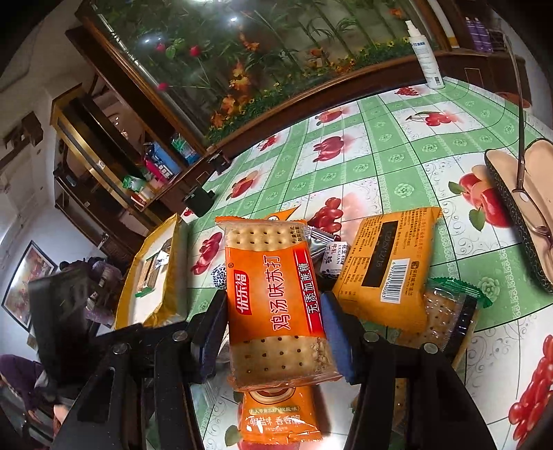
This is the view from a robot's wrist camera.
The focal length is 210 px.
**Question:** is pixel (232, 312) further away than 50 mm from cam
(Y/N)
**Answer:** Y

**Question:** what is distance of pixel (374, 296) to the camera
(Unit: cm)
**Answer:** Approximately 12.2 cm.

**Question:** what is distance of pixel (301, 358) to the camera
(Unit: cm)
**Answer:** The depth is 9.6 cm.

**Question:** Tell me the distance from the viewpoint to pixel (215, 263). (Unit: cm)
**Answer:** Close to 31.7 cm.

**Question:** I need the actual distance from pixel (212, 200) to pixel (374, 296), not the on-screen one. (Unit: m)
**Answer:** roughly 0.453 m

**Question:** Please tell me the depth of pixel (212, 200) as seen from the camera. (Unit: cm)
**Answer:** Approximately 50.0 cm.

